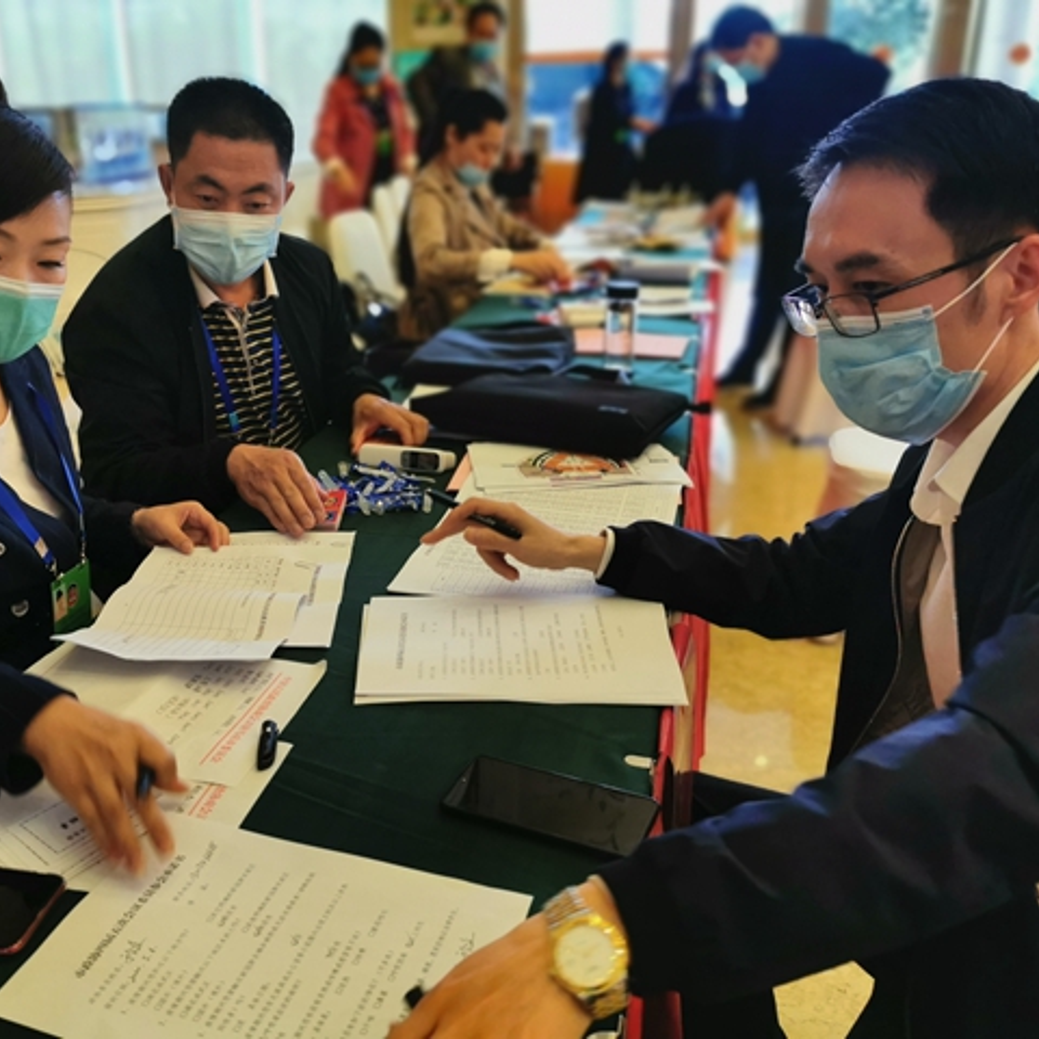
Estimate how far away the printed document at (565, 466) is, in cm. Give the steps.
Edge pixels: (471, 467), (682, 467)
Real size ≈ 30.9 cm
Size in the image = 682 − 471 = 211 px
Focal length ≈ 1080 px
Distance = focal length × real size / size in the image = 1080 × 30.9 / 211 = 158.2 cm
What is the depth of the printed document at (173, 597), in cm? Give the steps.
Edge pixels: (60, 636), (290, 636)
Real size ≈ 24.7 cm
Size in the image = 290 − 60 = 230 px
Distance = focal length × real size / size in the image = 1080 × 24.7 / 230 = 116.0 cm
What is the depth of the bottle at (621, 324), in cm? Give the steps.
Edge pixels: (633, 280), (624, 379)
Real size ≈ 19.1 cm
Size in the image = √((633 − 624)² + (379 − 280)²) = 99 px
Distance = focal length × real size / size in the image = 1080 × 19.1 / 99 = 208.4 cm
